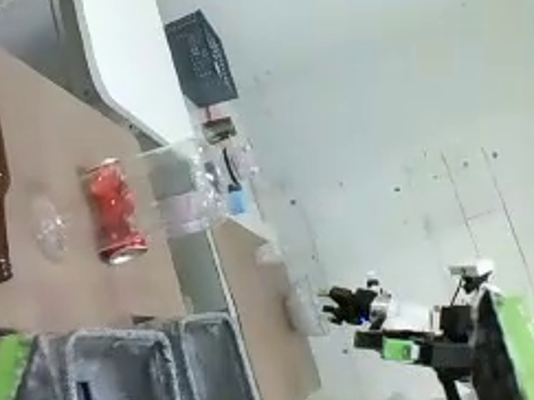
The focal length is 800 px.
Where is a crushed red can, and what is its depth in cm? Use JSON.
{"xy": [121, 242], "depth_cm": 95.6}
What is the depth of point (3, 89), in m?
0.84
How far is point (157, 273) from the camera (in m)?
1.16
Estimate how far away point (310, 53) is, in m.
3.96
